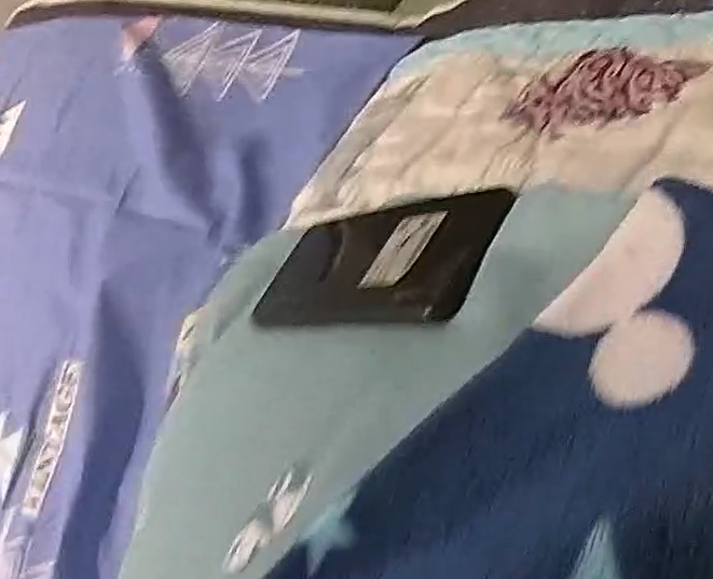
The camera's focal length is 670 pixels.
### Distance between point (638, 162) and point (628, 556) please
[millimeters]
168 millimetres

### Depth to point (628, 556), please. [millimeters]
96 millimetres

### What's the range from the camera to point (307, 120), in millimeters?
598 millimetres

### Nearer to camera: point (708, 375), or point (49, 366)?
point (708, 375)

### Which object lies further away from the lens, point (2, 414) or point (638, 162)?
point (2, 414)

